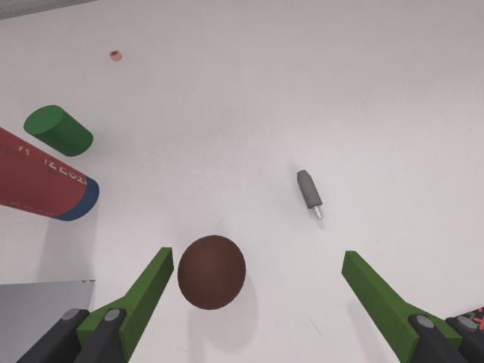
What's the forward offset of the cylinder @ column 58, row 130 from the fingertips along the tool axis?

Looks like 7.9 cm.

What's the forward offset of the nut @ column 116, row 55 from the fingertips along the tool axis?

Looks like 19.7 cm.

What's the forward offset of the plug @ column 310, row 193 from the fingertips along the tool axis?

Looks like 4.6 cm.

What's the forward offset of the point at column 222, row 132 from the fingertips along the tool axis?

Looks like 10.7 cm.

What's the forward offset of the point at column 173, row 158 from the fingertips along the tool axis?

Looks like 8.9 cm.

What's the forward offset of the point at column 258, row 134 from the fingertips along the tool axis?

Looks like 10.2 cm.

